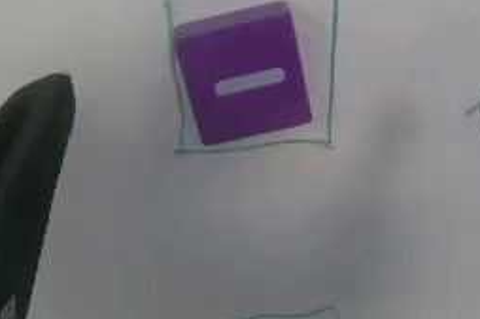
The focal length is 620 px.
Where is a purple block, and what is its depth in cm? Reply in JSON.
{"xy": [237, 46], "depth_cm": 15.3}
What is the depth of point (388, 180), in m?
0.184
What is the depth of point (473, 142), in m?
0.181
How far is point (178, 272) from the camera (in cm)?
19.5
